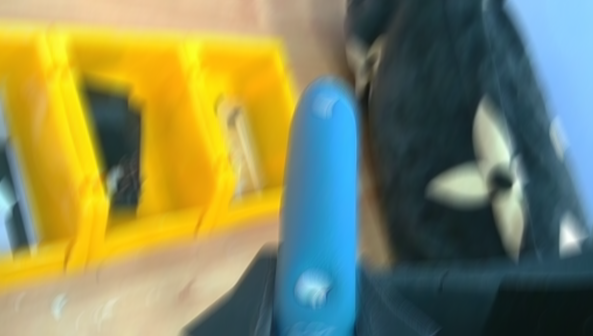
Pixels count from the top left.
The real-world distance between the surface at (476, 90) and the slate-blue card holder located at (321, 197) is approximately 18 inches.
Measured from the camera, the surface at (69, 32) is 16 inches away.
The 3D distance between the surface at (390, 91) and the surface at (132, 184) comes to 12 inches.
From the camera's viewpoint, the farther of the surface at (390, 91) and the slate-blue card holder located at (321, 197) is the surface at (390, 91).
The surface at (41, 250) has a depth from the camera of 15 inches.
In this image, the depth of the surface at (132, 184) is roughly 18 inches.
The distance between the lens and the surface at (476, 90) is 21 inches.
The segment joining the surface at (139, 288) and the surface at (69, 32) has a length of 9 inches.
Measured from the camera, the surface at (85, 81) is 19 inches away.
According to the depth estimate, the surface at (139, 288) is 18 inches from the camera.
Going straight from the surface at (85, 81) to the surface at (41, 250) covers 7 inches.
